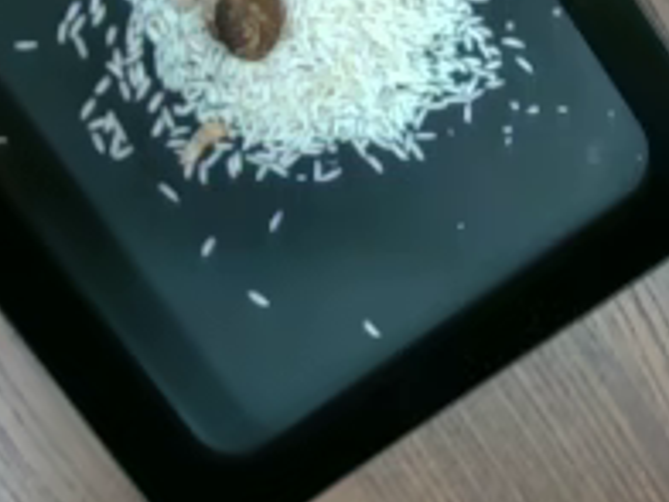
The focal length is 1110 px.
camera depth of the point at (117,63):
32.4 cm
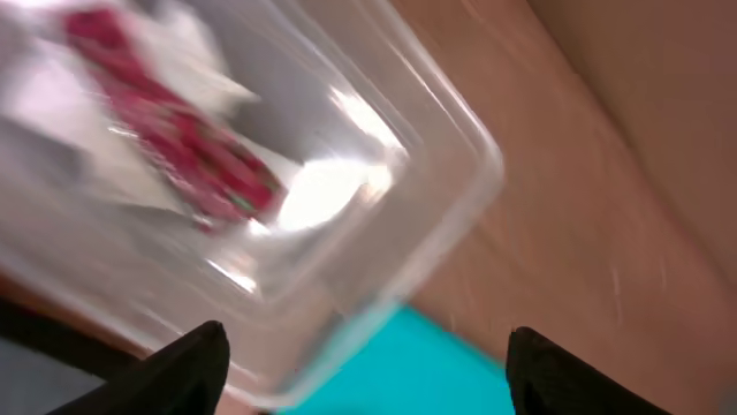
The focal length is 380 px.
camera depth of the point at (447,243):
32.4 cm
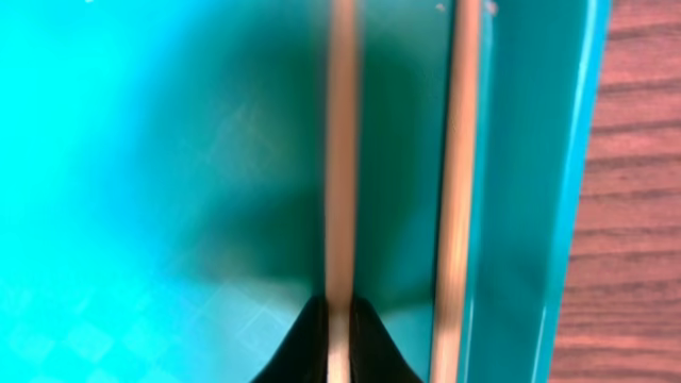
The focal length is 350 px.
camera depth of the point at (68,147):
8.4 cm
